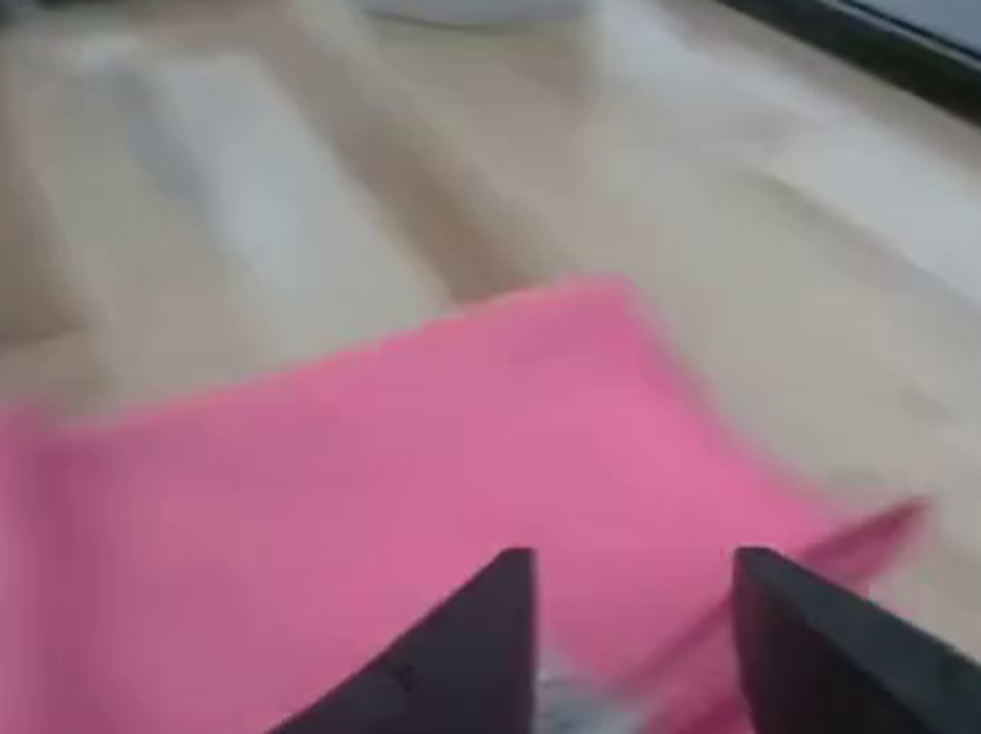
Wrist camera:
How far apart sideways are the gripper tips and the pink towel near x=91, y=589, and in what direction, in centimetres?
That's 10.8 centimetres left.
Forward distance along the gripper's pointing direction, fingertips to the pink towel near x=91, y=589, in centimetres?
6.1 centimetres or so.
